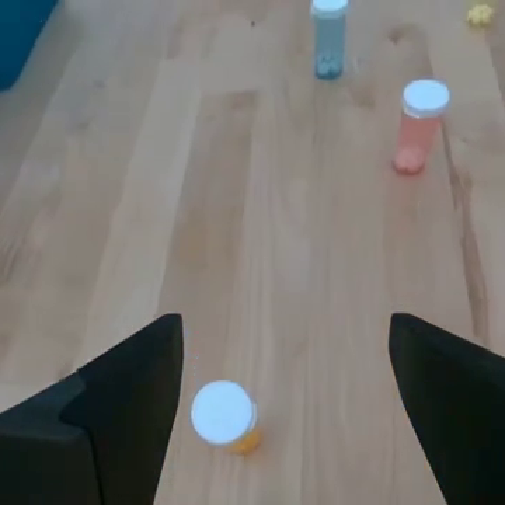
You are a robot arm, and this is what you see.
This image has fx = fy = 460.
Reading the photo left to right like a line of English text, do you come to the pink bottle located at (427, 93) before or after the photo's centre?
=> after
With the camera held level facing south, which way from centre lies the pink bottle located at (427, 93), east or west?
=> west
